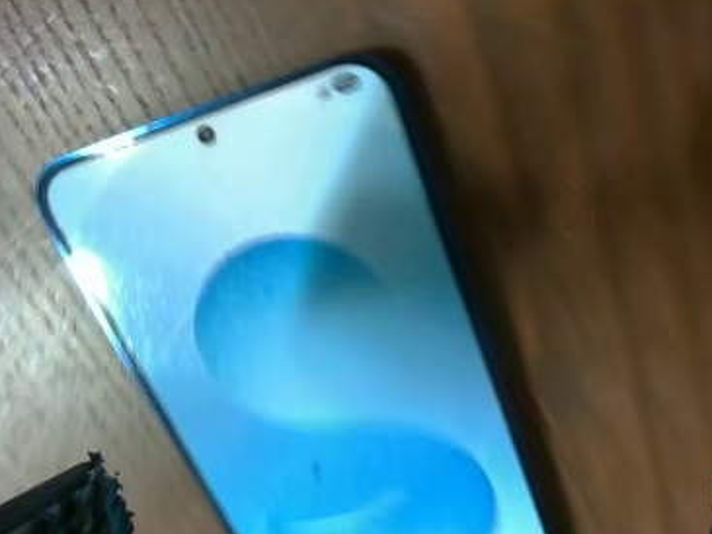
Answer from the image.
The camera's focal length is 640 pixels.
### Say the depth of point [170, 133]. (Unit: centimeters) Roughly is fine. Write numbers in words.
thirteen centimetres

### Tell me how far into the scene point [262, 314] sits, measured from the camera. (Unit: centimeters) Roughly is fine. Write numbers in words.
fourteen centimetres

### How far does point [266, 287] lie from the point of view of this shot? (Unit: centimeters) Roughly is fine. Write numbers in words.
fourteen centimetres

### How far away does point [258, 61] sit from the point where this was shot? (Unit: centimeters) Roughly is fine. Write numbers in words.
thirteen centimetres

